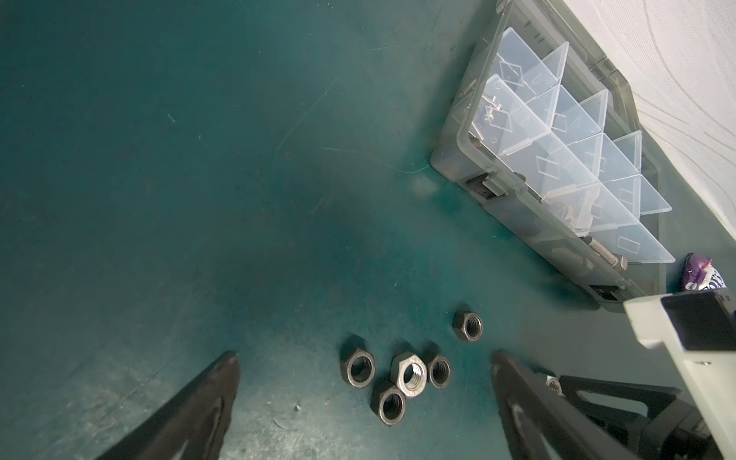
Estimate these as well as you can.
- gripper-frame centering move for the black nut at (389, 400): Right: 2 cm, down: 9 cm.
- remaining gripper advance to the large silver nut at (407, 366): 6 cm.
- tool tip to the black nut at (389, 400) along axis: 5 cm.
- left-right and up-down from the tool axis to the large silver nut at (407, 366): Right: 3 cm, down: 8 cm.
